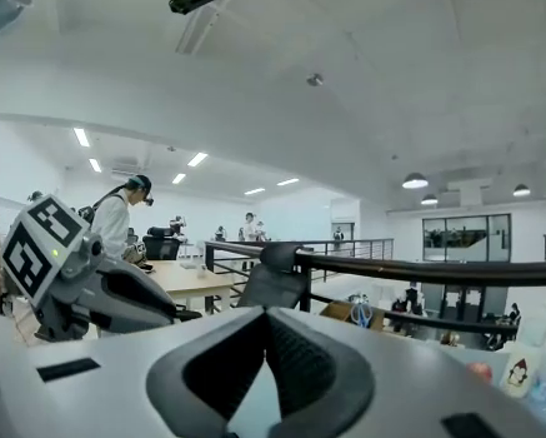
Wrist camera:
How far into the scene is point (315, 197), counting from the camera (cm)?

587.7 centimeters.

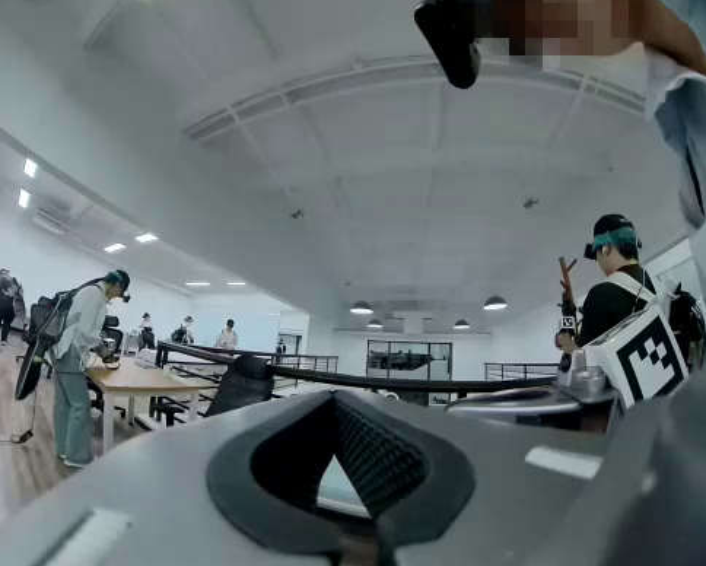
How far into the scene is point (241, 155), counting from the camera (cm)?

265.4 centimeters.

